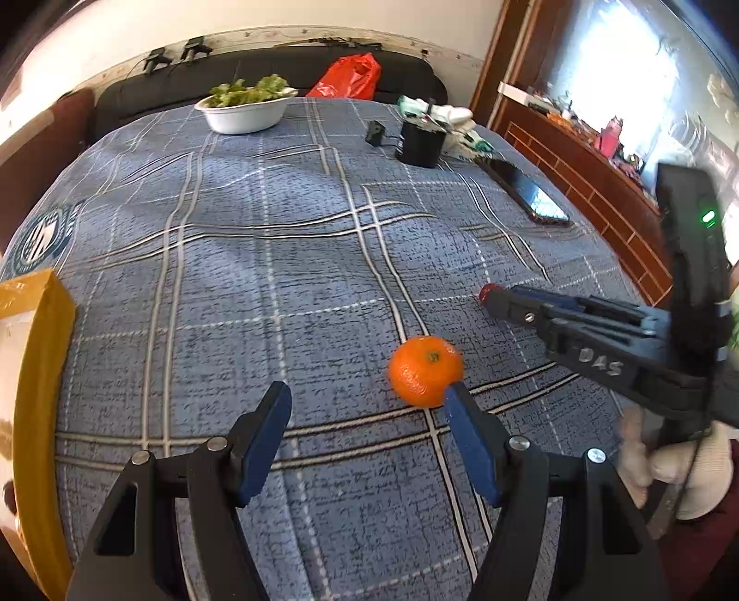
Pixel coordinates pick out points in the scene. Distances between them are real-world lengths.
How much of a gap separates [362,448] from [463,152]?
0.39 m

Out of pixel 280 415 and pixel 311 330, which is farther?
pixel 311 330

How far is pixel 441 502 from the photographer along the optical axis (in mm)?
115

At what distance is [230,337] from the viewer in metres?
0.15

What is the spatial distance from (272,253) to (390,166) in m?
0.18

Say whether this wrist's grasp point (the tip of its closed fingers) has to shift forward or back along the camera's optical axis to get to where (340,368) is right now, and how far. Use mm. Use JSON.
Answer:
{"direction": "forward", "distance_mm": 21}

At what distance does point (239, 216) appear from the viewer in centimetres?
20.8

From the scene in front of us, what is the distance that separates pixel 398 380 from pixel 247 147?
12.73 inches

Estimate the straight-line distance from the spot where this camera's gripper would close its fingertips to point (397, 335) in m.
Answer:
0.05

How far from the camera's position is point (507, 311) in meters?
0.16

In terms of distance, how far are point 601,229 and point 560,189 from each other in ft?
0.74

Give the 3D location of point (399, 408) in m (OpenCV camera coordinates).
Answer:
(0.016, 0.051, 0.143)

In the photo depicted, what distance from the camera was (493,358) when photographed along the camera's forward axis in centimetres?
17.2

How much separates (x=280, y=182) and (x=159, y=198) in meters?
0.13

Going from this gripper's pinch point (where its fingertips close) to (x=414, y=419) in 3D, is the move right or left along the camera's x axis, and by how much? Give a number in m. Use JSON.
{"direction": "right", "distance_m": 0.025}

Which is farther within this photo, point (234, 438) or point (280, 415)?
point (280, 415)

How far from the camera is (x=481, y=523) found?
10.9 cm

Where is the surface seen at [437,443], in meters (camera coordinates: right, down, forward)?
(0.036, 0.069, 0.135)

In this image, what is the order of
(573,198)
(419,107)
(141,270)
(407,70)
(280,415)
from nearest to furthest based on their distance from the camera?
(280,415) → (141,270) → (419,107) → (573,198) → (407,70)

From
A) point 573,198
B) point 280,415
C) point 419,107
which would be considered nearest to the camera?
point 280,415

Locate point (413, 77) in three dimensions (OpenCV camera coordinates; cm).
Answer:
(22.1, -115.1, 104.0)

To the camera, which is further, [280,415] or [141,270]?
[141,270]

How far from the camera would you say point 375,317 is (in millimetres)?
172

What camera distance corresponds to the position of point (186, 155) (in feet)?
0.78

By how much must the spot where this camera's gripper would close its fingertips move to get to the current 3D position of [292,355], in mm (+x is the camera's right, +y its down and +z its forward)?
(-41, -10, 21)

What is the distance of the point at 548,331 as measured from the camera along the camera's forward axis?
10.7 centimetres

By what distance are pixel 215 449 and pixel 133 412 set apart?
0.319ft
